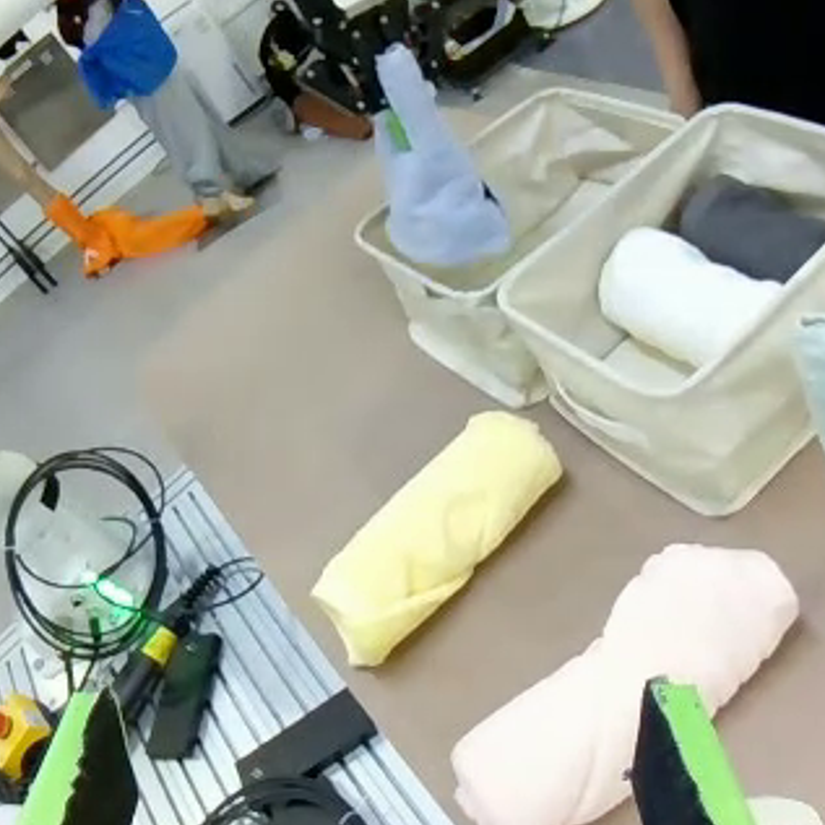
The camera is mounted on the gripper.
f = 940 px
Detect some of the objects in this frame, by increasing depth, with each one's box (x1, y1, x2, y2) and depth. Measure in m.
- yellow rolled towel: [312, 411, 562, 666], 0.706 m
- white rolled towel: [599, 229, 783, 367], 0.738 m
- beige fabric storage basket: [357, 88, 684, 409], 0.970 m
- orange cloth: [44, 195, 208, 278], 3.879 m

